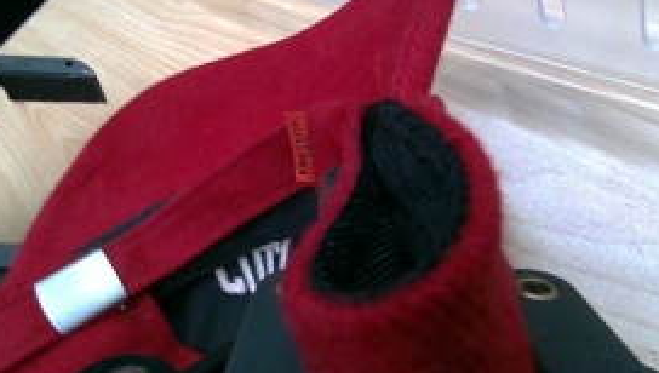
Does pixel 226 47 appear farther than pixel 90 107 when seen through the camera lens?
No

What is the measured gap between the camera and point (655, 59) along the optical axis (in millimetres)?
187

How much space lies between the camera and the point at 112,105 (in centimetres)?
35.6

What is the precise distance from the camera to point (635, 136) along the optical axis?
0.200m

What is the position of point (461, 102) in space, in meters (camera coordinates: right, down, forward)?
(0.061, -0.039, 0.240)

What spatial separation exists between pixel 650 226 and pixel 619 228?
0.010m

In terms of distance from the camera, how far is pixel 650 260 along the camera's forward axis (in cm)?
17.6

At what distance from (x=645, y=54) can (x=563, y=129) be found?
1.58 inches

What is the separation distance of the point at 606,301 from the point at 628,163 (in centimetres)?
5.5

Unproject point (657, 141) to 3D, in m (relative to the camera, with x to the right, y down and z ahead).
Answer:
(0.125, -0.017, 0.195)

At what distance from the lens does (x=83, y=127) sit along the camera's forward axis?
35.8 centimetres

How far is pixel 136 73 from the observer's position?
1.191 feet

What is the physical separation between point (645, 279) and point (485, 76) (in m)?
0.113

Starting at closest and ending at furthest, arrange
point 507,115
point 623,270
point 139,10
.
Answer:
point 623,270 → point 507,115 → point 139,10

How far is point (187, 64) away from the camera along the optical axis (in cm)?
34.5

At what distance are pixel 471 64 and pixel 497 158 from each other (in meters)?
0.055

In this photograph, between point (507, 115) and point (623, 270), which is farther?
point (507, 115)

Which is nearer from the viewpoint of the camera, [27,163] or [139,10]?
[27,163]

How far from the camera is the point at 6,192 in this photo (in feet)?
1.175

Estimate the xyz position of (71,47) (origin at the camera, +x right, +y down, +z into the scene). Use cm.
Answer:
(-20.7, -11.2, 42.2)

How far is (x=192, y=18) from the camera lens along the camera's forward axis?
369mm

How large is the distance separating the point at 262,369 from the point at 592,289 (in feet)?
0.505

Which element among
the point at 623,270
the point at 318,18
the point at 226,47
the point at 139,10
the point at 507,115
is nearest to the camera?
the point at 623,270
